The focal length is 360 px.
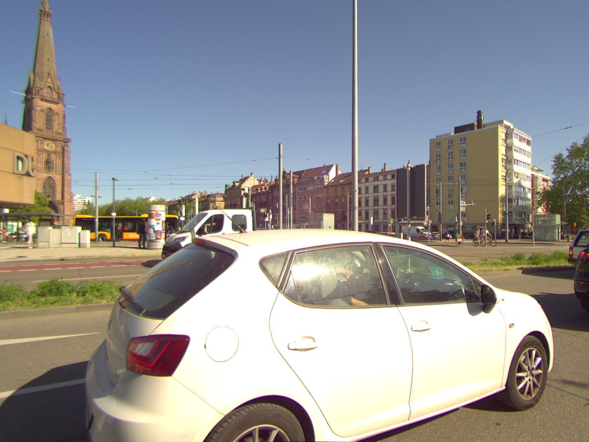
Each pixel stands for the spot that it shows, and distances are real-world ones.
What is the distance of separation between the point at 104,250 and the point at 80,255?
9.84 ft

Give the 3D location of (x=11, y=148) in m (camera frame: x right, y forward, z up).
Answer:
(-18.16, 24.23, 4.44)

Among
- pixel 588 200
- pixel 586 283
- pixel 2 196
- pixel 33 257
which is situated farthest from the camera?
pixel 588 200

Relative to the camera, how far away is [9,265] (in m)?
13.1

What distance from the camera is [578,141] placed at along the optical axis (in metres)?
69.0

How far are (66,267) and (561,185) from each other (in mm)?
80038

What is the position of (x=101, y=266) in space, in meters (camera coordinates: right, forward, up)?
(-6.75, 13.02, -1.54)

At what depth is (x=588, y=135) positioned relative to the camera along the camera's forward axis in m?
66.8

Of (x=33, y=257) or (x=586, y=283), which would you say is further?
(x=33, y=257)

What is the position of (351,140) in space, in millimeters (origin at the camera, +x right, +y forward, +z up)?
(1643, 10387, 2210)

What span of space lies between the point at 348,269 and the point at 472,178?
83750 mm

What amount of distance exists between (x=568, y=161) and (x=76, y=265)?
88.8 metres

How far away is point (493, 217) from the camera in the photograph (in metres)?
74.0

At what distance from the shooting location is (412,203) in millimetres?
11423

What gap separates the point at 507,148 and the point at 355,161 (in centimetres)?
8050

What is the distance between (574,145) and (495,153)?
15.2m

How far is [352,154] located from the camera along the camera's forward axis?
1034 cm

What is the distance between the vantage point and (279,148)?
1002 inches

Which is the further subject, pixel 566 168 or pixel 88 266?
pixel 566 168

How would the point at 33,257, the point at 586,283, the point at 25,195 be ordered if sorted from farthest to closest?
the point at 25,195 → the point at 33,257 → the point at 586,283

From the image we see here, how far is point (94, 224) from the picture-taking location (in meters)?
38.6

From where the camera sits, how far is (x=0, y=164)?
920 inches

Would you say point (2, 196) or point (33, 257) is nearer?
point (33, 257)
